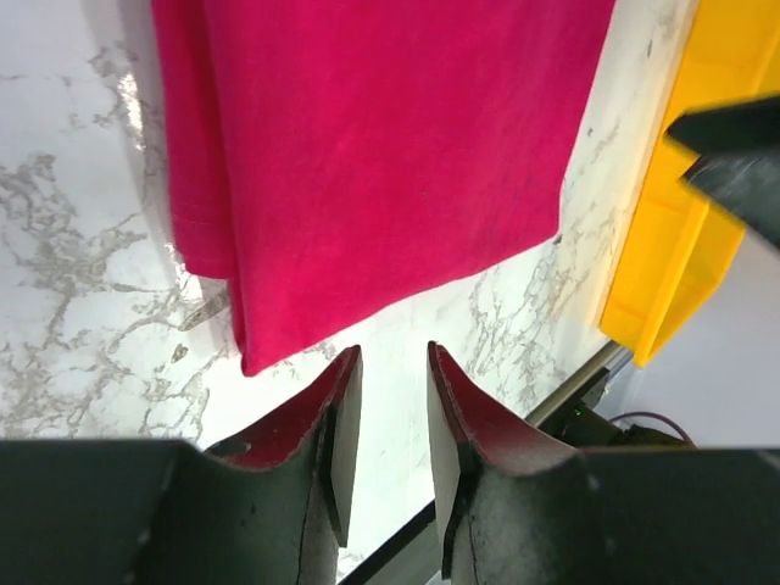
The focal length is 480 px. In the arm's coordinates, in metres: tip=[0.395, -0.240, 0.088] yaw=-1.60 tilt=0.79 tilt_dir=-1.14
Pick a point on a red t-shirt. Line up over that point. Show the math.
Red t-shirt: pixel (378, 157)
Where the gripper would land: (286, 280)
Gap right in the picture ≈ 0.051 m
Gap up in the picture ≈ 0.038 m
Picture right, in the arm's axes = (cos(yaw), sin(yaw)) = (cos(-1.60), sin(-1.60)) = (-0.029, -1.000)
Picture up, in the arm's axes = (-sin(yaw), cos(yaw)) = (1.000, -0.029)
Move = gap right × picture right + gap up × picture up = 0.051 × (-0.029, -1.000) + 0.038 × (1.000, -0.029) = (0.037, -0.052) m
Goal = tip + move = (0.395, -0.240) + (0.037, -0.052) = (0.432, -0.292) m
Distance to move = √(0.037² + (-0.052)²) = 0.064 m
Already lined up (within 0.02 m)? 0.064 ≥ 0.02, so no
